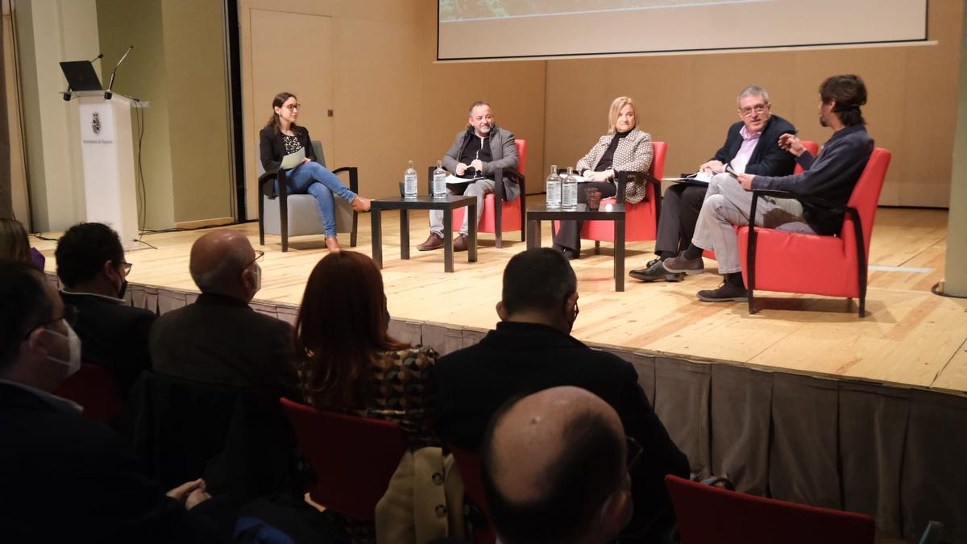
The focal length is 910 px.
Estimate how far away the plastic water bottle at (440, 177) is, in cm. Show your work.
Opposite edges: (439, 160), (441, 197)
Actual size ≈ 25.8 cm
Size in the image = sqrt((441 - 439)^2 + (197 - 160)^2) = 37 px
Distance from the camera = focal length * actual size / size in the image = 910 * 25.8 / 37 = 634.5 cm
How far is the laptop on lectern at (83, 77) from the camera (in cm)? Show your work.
Opposite edges: (59, 62), (102, 89)
Actual size ≈ 34.8 cm
Size in the image = sqrt((102 - 59)^2 + (89 - 62)^2) = 51 px
Distance from the camera = focal length * actual size / size in the image = 910 * 34.8 / 51 = 620.9 cm
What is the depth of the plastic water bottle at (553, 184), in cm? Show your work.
Opposite edges: (554, 164), (552, 209)
Actual size ≈ 26.8 cm
Size in the image = sqrt((554 - 552)^2 + (209 - 164)^2) = 45 px
Distance from the camera = focal length * actual size / size in the image = 910 * 26.8 / 45 = 542.0 cm
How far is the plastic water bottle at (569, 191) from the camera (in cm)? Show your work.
Opposite edges: (569, 167), (569, 209)
Actual size ≈ 25.7 cm
Size in the image = 209 - 167 = 42 px
Distance from the camera = focal length * actual size / size in the image = 910 * 25.7 / 42 = 556.8 cm
